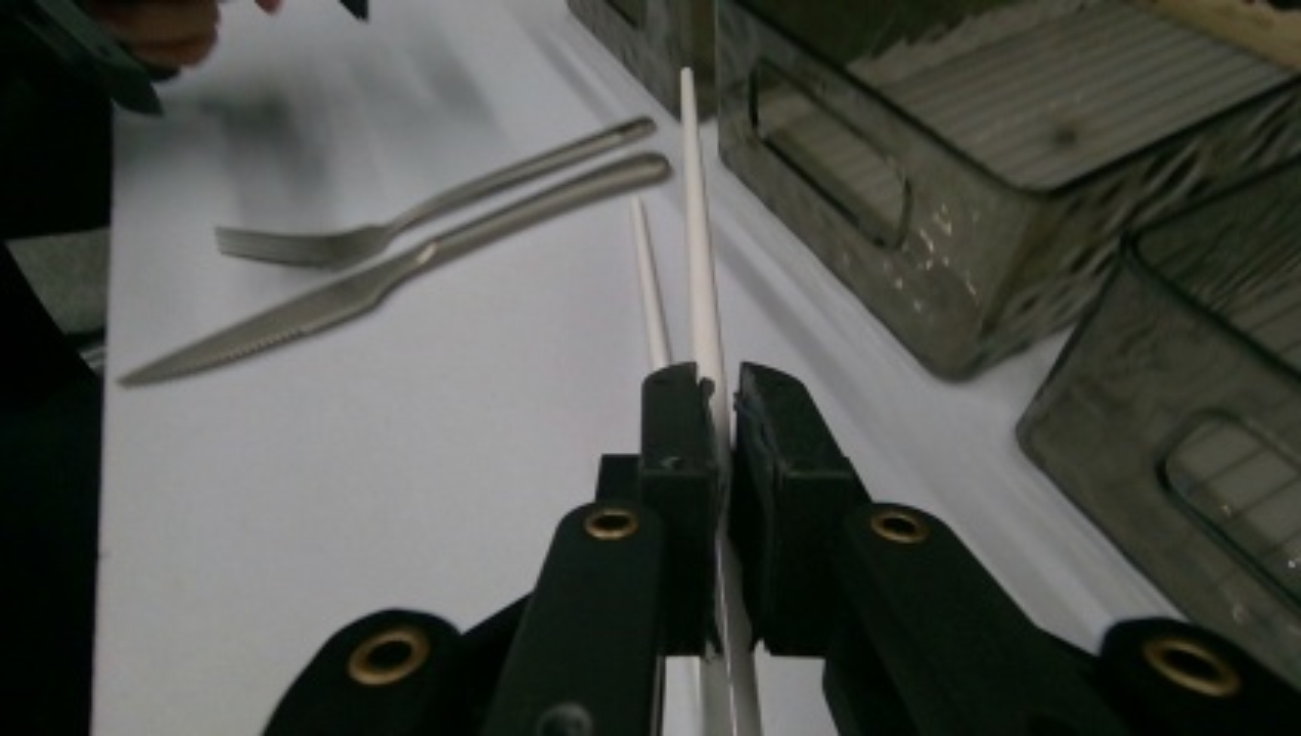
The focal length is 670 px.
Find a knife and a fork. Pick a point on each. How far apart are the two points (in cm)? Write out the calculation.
Knife: at (354, 295), depth ≈ 26.3 cm
Fork: at (299, 249), depth ≈ 28.7 cm
Difference in the image plane ≈ 4.2 cm
Depth difference = 28.7 - 26.3 = 2.4 cm
Total distance = sqrt(difference in the image plane^2 + depth difference^2) = sqrt(4.2^2 + 2.4^2) = 4.8 cm
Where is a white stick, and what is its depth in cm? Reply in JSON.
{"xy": [652, 308], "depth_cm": 24.5}
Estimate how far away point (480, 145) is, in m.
0.322
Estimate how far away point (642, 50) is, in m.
0.316
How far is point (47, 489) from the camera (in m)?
0.288
